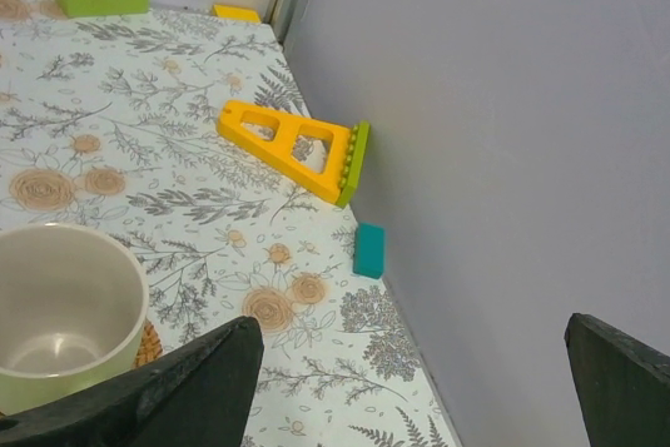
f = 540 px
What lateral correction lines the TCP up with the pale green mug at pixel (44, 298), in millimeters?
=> left 202 mm
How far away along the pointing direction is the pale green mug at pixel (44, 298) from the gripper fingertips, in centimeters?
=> ~9.0 cm
